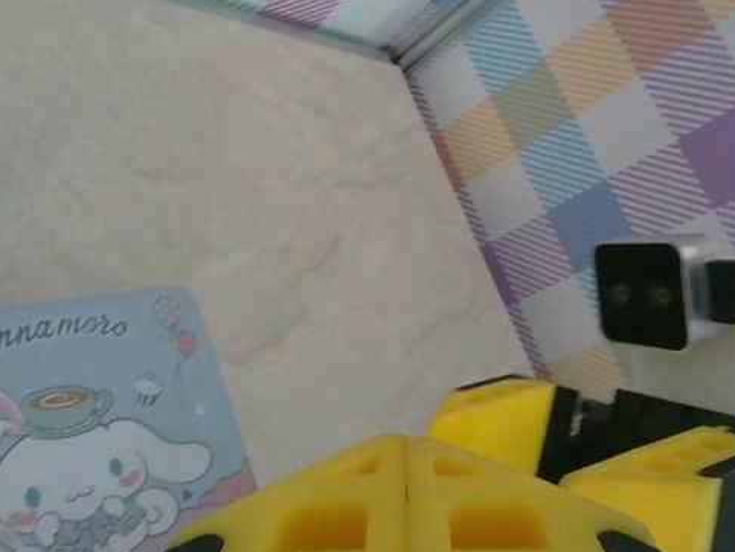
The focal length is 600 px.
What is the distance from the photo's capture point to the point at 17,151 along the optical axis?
1.281 ft

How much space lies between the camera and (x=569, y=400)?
0.237 m

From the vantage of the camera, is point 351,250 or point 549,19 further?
point 549,19

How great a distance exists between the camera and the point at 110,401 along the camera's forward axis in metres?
0.292

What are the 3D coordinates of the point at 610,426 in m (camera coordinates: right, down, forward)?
(0.094, 0.058, 0.229)

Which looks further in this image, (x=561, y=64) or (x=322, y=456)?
(x=561, y=64)

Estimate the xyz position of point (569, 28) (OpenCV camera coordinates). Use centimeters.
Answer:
(24.9, -30.5, 70.6)

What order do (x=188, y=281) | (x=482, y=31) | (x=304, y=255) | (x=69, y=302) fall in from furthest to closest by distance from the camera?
(x=482, y=31), (x=304, y=255), (x=188, y=281), (x=69, y=302)

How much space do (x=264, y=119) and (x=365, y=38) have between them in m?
0.290

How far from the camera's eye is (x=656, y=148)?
2.153ft

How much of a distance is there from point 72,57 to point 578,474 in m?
0.454

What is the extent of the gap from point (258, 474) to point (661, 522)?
316 mm

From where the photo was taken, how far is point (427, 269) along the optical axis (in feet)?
2.135

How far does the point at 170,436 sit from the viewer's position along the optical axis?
0.306 metres

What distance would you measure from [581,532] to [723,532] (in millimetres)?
108

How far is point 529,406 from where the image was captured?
8.87 inches

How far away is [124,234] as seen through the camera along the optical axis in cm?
41.9

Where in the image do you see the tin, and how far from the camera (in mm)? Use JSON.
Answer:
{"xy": [61, 455], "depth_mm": 270}
